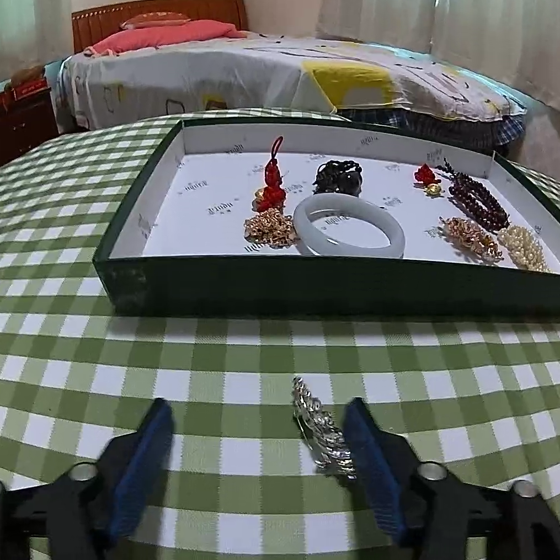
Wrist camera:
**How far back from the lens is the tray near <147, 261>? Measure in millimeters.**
About 131 mm

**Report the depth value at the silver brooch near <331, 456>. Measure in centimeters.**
About 11 cm

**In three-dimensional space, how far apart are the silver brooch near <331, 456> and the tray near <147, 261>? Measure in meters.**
About 0.10 m

